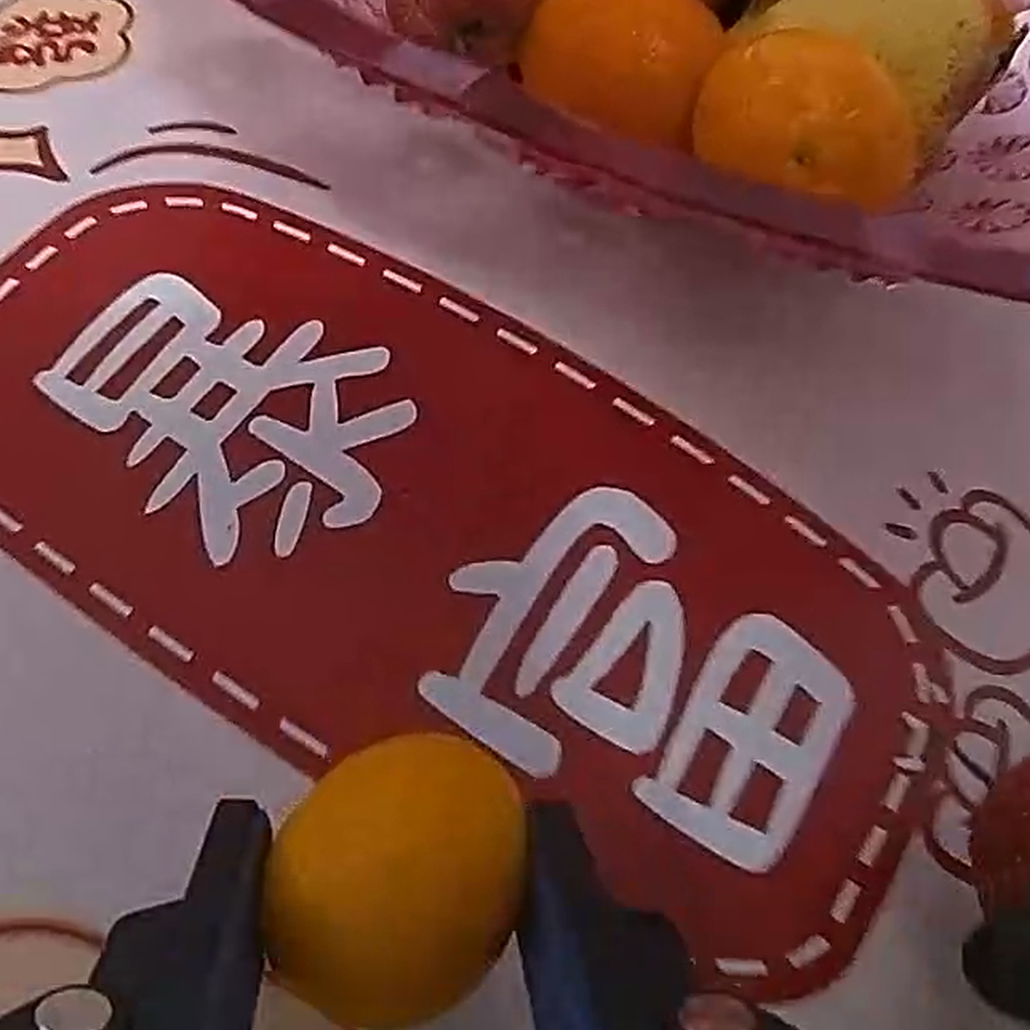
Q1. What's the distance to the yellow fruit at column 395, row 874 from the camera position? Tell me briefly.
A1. 10.2 centimeters.

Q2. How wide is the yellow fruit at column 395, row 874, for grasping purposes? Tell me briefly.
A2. Approximately 2.9 centimeters.

